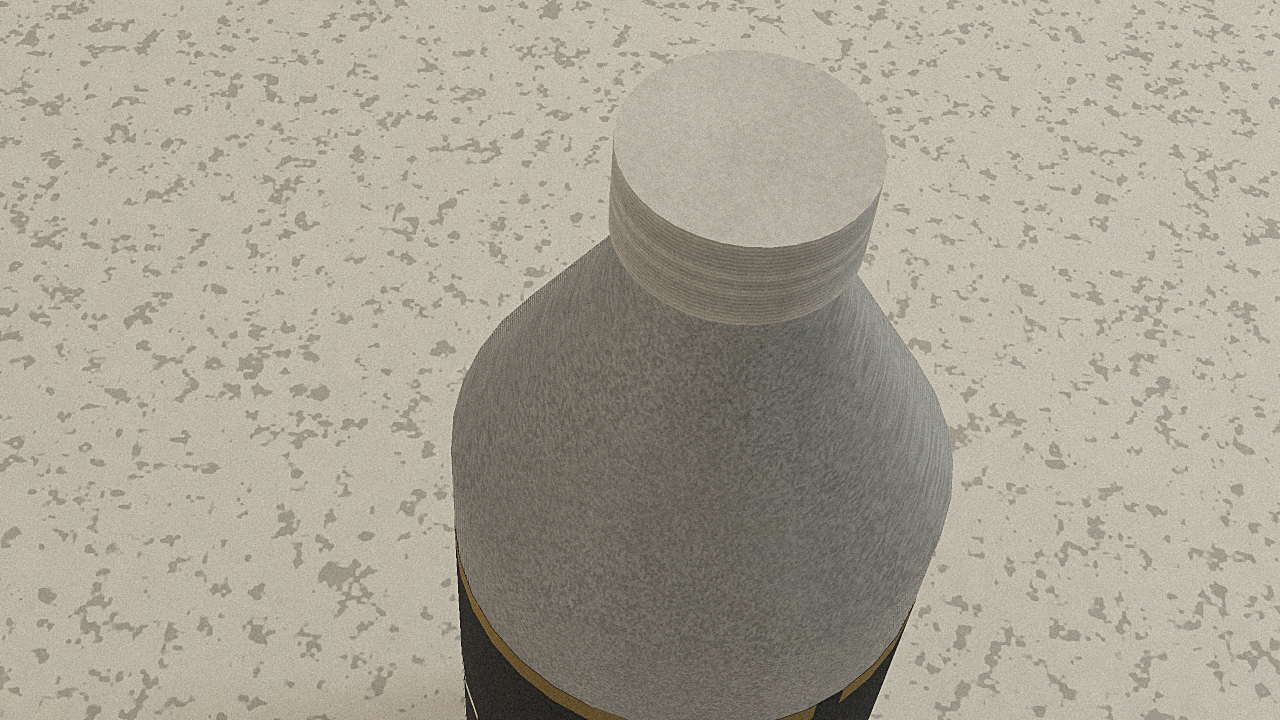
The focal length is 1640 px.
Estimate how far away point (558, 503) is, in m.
0.20
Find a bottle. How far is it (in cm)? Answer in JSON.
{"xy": [703, 428], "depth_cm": 19.1}
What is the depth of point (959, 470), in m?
0.38
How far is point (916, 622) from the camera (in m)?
0.36
